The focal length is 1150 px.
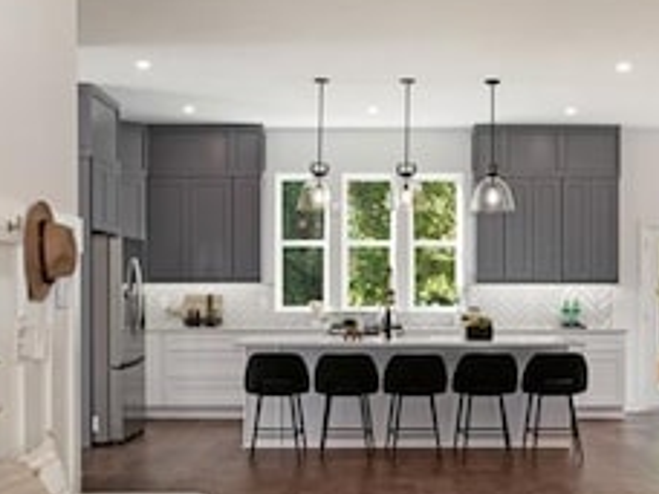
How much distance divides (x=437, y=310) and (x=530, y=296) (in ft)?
3.22

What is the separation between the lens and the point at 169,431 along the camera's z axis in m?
10.5

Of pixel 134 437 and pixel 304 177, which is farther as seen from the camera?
pixel 304 177

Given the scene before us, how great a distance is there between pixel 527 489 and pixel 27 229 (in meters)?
4.40

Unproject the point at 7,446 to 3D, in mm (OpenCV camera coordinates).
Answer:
(-1064, 663, 3847)

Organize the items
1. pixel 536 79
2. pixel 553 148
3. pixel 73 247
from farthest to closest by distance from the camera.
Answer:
1. pixel 553 148
2. pixel 536 79
3. pixel 73 247

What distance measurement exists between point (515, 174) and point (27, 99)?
8085mm

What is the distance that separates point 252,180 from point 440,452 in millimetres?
3906

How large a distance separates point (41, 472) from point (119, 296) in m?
6.22

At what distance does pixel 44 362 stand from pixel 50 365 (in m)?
0.12

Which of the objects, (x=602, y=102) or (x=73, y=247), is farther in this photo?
(x=602, y=102)

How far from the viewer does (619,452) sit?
9.08 m

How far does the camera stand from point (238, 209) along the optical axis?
11781 millimetres

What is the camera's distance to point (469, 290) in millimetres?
11911

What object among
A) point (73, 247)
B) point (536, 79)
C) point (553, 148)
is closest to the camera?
point (73, 247)

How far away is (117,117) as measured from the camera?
10660 mm

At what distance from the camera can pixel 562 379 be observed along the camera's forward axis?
349 inches

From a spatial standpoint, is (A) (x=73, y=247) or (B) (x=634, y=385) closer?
(A) (x=73, y=247)

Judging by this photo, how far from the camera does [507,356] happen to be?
8976mm

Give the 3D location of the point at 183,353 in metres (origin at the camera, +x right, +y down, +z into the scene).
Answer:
(-1.45, 1.08, 11.59)

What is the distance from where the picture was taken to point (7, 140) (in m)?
3.94

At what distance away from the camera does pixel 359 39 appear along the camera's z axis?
25.9 feet

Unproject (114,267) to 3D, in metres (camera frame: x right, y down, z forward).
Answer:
(-1.81, 0.18, 9.82)
